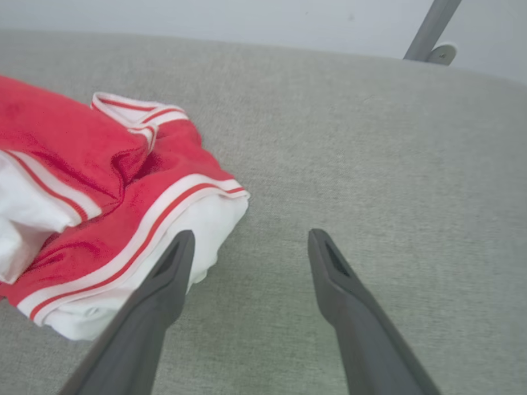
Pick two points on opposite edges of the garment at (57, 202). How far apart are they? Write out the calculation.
Real size ≈ 12.1 cm
Edge pixels: (37, 323), (74, 101)
Apparent size = sqrt((74 - 37)^2 + (323 - 101)^2) = 225 px
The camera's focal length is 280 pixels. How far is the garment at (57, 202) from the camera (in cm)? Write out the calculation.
Distance = focal length * real size / apparent size = 280 * 12.1 / 225 = 15.1 cm
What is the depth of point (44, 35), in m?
0.296
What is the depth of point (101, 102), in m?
0.205
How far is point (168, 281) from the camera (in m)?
0.081
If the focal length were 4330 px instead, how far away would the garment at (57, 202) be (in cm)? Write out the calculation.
Distance = focal length * real size / apparent size = 4330 * 12.1 / 225 = 232.9 cm
